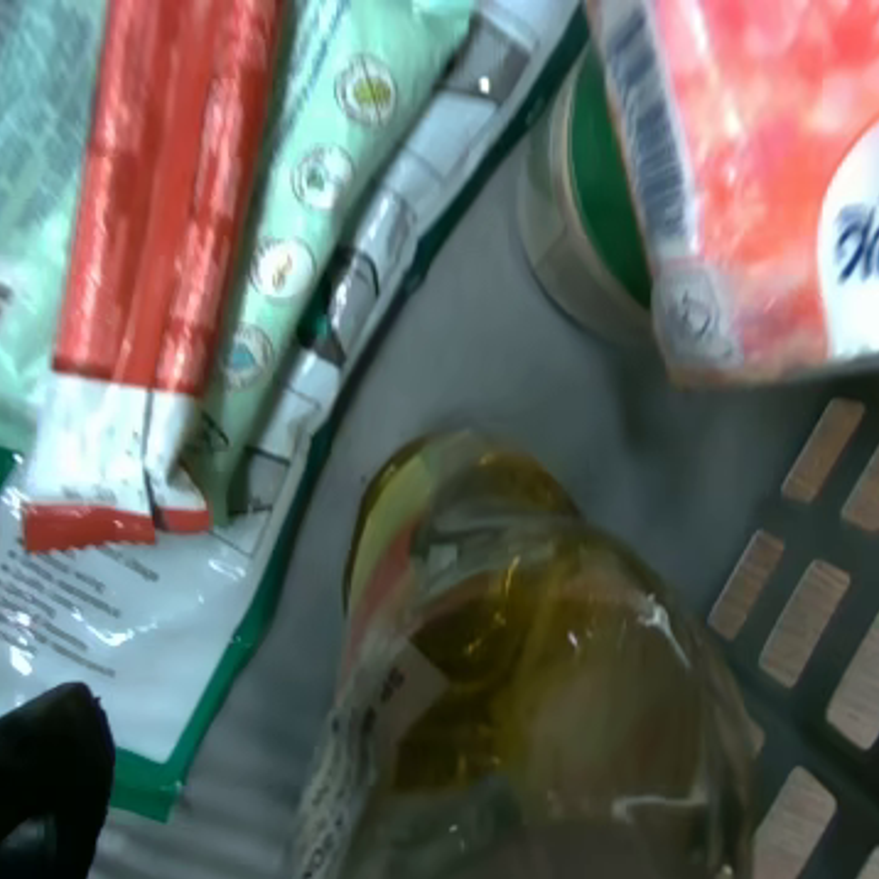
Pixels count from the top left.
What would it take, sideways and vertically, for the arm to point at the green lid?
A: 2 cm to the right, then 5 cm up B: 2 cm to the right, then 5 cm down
A: 2 cm to the right, then 5 cm up
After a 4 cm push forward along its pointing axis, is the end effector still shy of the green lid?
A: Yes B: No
A: Yes
